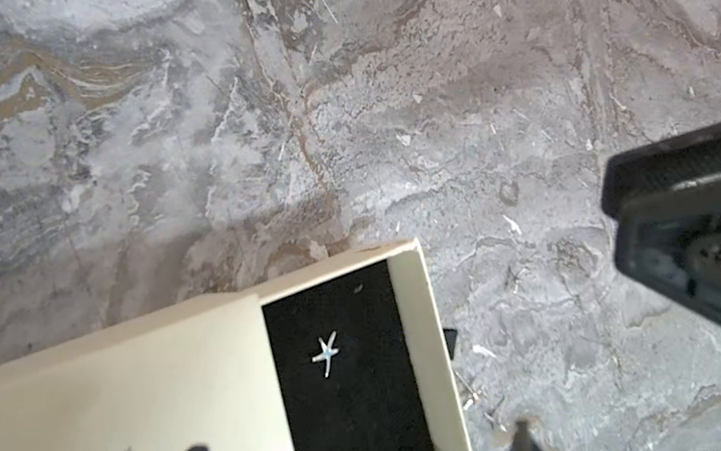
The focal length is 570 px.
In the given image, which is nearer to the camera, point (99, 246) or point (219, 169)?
point (99, 246)

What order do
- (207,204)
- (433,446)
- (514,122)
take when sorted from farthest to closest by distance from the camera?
(514,122), (433,446), (207,204)

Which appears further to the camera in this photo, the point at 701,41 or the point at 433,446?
the point at 701,41

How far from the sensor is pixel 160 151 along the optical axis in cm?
16.8

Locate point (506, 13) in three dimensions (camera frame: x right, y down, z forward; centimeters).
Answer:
(7.1, -9.8, 27.0)

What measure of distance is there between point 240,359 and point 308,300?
35 millimetres

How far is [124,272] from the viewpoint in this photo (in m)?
0.160

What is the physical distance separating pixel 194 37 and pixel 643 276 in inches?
5.56

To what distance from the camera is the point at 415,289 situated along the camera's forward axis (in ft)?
0.613

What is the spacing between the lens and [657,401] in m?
0.307

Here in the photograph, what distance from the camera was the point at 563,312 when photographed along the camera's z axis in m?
0.271

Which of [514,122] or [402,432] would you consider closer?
[402,432]

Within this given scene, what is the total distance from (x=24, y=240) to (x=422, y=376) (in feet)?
0.398

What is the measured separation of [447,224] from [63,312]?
5.47 inches

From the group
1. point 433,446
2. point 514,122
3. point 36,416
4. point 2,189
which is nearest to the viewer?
point 36,416

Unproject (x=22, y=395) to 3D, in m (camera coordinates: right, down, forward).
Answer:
(-0.064, 0.029, 0.115)

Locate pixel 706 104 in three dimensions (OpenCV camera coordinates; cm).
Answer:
(23.9, -7.9, 38.9)

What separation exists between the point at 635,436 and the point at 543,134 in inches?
5.57

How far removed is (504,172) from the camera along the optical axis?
10.12 inches

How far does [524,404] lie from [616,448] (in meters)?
0.067

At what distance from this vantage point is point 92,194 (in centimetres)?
15.7

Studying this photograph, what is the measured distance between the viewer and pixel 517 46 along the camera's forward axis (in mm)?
273

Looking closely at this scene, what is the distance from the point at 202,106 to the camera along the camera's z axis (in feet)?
0.579
